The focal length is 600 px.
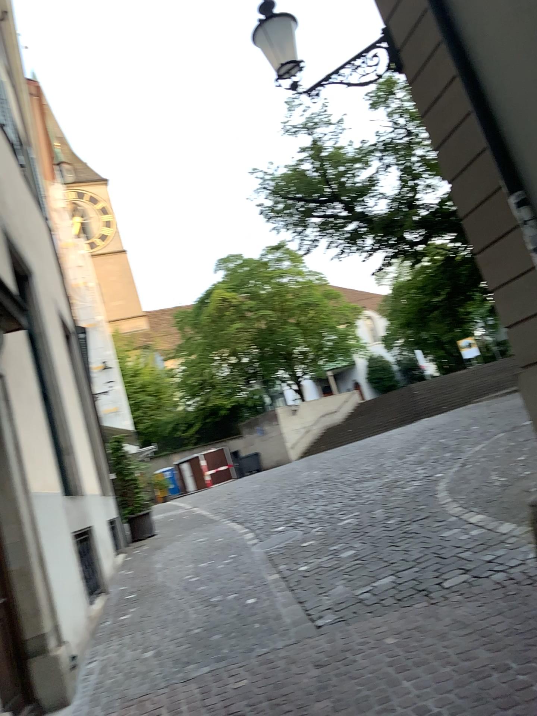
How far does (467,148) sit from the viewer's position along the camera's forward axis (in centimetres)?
448

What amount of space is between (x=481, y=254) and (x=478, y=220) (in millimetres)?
270

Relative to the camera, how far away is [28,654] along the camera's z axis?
13.8 feet

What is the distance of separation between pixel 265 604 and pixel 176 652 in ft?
2.73

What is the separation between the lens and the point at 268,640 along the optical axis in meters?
4.26

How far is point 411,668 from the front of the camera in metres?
3.27

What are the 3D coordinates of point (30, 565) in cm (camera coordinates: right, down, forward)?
(-176, 154, 440)

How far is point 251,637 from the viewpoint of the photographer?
4383mm

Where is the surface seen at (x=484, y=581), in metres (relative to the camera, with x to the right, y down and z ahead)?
(1.53, 1.61, 4.25)

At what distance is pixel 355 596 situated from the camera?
467cm

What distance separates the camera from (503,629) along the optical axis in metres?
3.44

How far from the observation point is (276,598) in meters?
4.98

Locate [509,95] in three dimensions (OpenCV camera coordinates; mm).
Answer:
(1546, -1684, 3850)

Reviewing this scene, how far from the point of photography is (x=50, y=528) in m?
4.73
